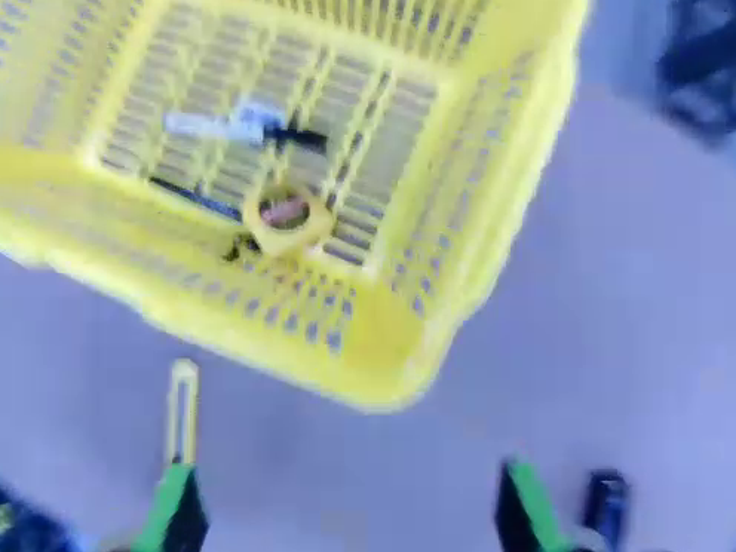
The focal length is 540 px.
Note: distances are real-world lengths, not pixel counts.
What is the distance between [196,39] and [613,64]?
1.278 m

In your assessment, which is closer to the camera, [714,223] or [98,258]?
[98,258]

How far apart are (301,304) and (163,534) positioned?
232 mm

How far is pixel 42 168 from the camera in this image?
0.366m

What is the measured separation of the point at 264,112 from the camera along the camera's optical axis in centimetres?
41.7

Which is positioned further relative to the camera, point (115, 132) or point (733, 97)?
point (733, 97)

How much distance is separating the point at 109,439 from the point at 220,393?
0.127 metres

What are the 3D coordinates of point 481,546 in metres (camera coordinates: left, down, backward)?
(-0.108, 0.250, -0.450)

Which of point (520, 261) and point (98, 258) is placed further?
point (520, 261)

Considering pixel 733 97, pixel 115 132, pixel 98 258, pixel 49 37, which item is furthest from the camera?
pixel 733 97

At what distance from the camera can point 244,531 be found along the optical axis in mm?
452

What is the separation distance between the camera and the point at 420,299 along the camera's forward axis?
0.937ft

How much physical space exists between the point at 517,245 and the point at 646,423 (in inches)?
8.25

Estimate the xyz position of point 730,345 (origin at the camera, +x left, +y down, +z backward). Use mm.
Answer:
(-350, 60, -435)

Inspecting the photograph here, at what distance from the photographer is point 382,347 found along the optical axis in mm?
282

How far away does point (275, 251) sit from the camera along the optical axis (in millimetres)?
386

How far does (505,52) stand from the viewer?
313mm

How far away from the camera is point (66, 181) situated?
38.4 cm

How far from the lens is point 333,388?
247mm

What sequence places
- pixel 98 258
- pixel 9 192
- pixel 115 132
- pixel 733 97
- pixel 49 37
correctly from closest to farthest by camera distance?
pixel 98 258
pixel 9 192
pixel 49 37
pixel 115 132
pixel 733 97

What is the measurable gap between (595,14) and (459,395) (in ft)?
4.355

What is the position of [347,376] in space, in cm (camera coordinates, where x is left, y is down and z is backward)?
(0.9, 4.7, -24.8)

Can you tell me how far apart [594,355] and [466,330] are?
0.118m
